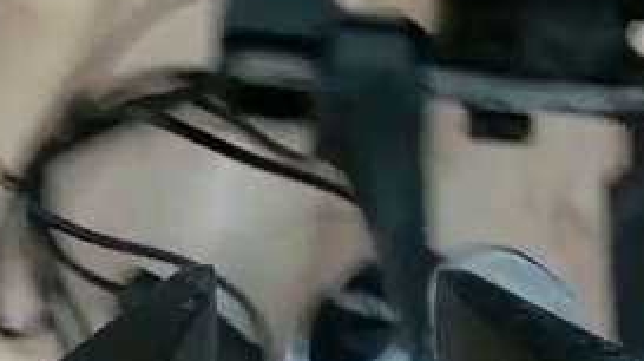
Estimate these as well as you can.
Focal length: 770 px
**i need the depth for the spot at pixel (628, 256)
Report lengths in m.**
About 0.220 m.

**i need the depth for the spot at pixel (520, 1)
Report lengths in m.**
About 0.215 m.

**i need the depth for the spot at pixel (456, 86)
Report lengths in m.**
About 0.226 m.

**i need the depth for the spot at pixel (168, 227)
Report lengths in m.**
About 0.295 m.

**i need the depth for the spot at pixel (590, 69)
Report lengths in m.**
About 0.222 m.

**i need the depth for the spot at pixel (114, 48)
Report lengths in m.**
About 0.336 m.

